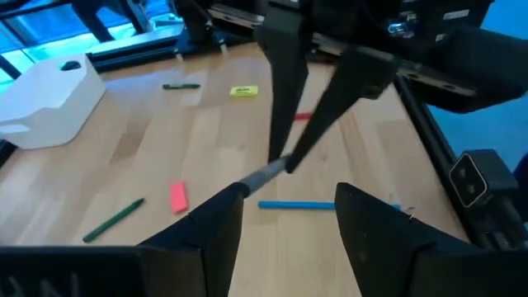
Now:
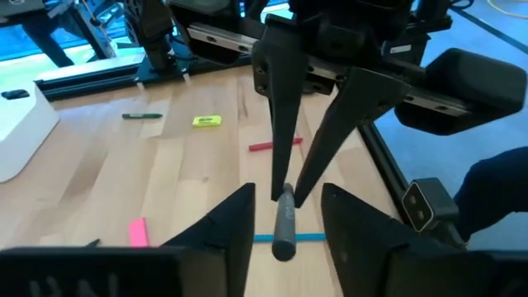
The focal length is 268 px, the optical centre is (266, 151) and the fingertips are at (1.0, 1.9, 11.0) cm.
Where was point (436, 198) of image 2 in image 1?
[490, 171]
